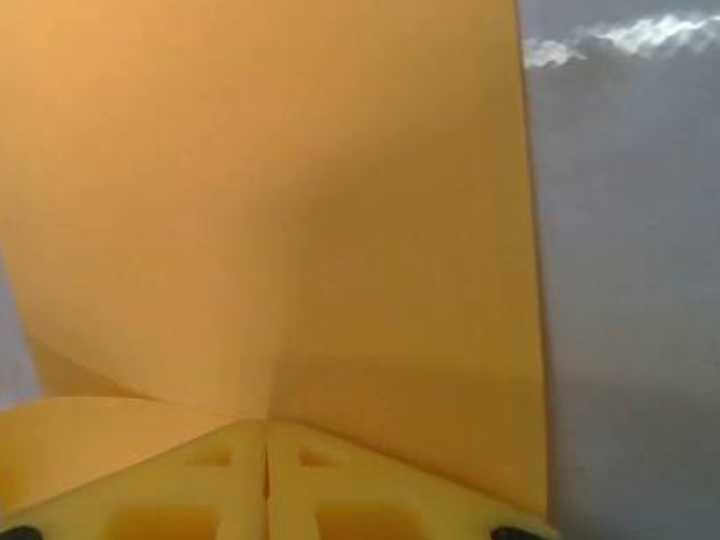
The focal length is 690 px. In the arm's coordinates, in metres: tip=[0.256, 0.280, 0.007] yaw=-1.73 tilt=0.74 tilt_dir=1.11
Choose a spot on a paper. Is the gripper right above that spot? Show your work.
Paper: pixel (233, 83)
Where the gripper would land: (275, 452)
Error right in the picture ≈ -0.005 m
Error up in the picture ≈ 0.050 m
Picture right, in the arm's axes = (cos(yaw), sin(yaw)) = (cos(-1.73), sin(-1.73)) = (-0.159, -0.987)
Picture up, in the arm's axes = (-sin(yaw), cos(yaw)) = (0.987, -0.159)
Move = error right × picture right + error up × picture up = -0.005 × (-0.159, -0.987) + 0.050 × (0.987, -0.159) = (0.050, -0.003) m
Goal = tip + move = (0.256, 0.280) + (0.050, -0.003) = (0.306, 0.277) m
Length of the move = √(0.050² + (-0.003)²) = 0.050 m
Lined up (within 0.02 m)? 0.050 ≥ 0.02, so no
